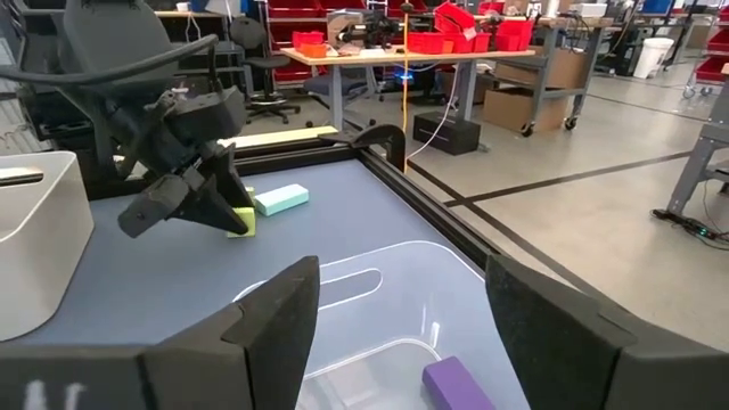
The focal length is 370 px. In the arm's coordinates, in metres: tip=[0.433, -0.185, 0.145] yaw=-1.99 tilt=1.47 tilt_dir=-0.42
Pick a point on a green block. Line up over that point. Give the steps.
Green block: at (280, 199)
Spot straight below the gripper: below the image
Gap right in the image ≈ -0.112 m
Gap up in the image ≈ 0.303 m
Image right, in the arm's axes = (cos(yaw), sin(yaw)) = (cos(-1.99), sin(-1.99)) = (-0.407, -0.913)
Image up, in the arm's axes = (-sin(yaw), cos(yaw)) = (0.913, -0.407)
Move = gap right × image right + gap up × image up = -0.112 × (-0.407, -0.913) + 0.303 × (0.913, -0.407) = (0.322, -0.021) m
Goal = tip + move = (0.433, -0.185) + (0.322, -0.021) = (0.755, -0.206) m
Distance to move = √(0.322² + (-0.021)²) = 0.323 m
Lined up to begin with (within 0.02 m)? 0.323 ≥ 0.02, so no
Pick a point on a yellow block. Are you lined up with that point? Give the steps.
Yellow block: at (250, 216)
Spot straight below the gripper: below the image
Gap right in the image ≈ -0.135 m
Gap up in the image ≈ 0.257 m
Image right, in the arm's axes = (cos(yaw), sin(yaw)) = (cos(-1.99), sin(-1.99)) = (-0.407, -0.913)
Image up, in the arm's axes = (-sin(yaw), cos(yaw)) = (0.913, -0.407)
Move = gap right × image right + gap up × image up = -0.135 × (-0.407, -0.913) + 0.257 × (0.913, -0.407) = (0.290, 0.019) m
Goal = tip + move = (0.433, -0.185) + (0.290, 0.019) = (0.723, -0.166) m
Distance to move = √(0.290² + 0.019²) = 0.291 m
Lined up (within 0.02 m)? 0.291 ≥ 0.02, so no
